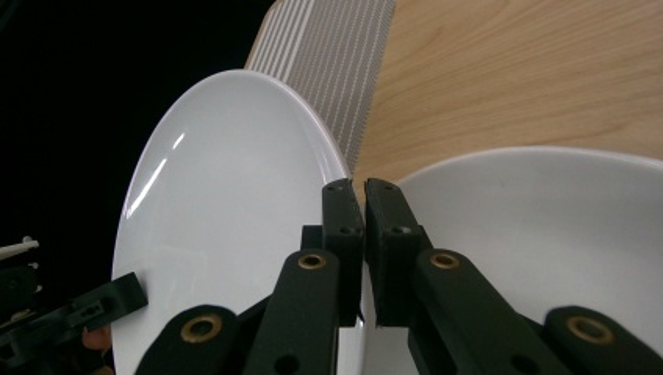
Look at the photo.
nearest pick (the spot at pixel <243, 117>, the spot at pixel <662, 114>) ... The spot at pixel <662, 114>.
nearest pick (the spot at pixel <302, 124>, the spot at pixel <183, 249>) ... The spot at pixel <302, 124>.
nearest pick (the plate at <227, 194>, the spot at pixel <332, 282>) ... The spot at pixel <332, 282>.
